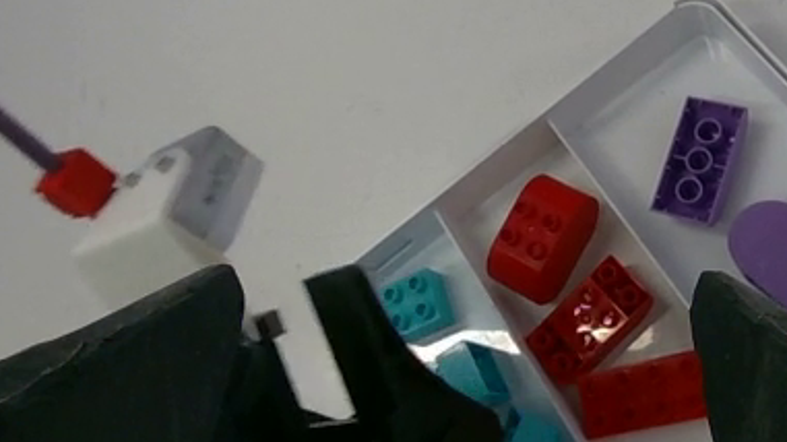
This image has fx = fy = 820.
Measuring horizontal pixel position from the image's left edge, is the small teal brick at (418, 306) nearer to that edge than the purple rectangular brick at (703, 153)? yes
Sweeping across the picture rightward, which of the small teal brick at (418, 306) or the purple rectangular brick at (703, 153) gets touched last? the purple rectangular brick
